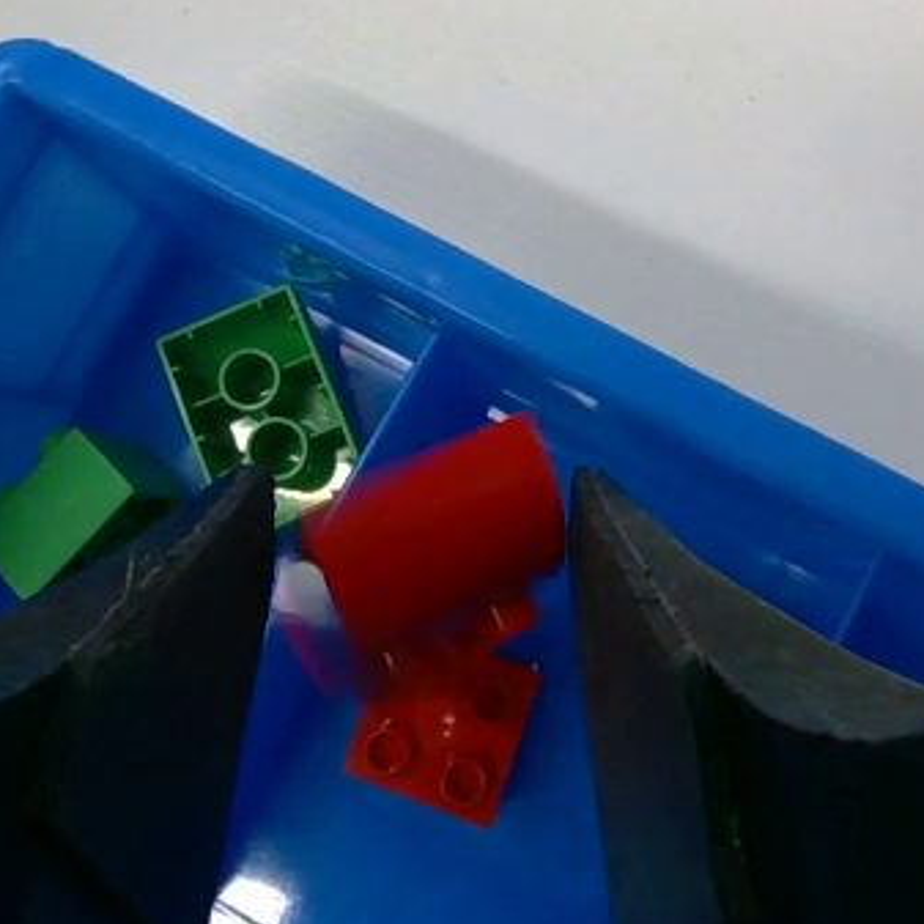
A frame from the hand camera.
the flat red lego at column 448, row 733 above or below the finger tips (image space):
below
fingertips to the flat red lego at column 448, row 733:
8.2 cm
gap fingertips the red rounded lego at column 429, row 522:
0.8 cm
